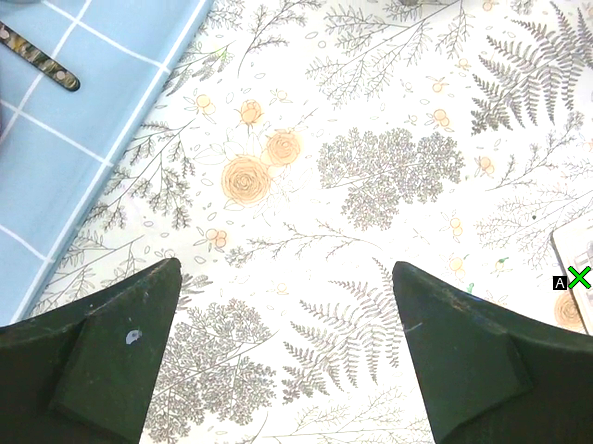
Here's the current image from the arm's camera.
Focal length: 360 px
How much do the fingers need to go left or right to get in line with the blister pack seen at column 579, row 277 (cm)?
27.2 cm right.

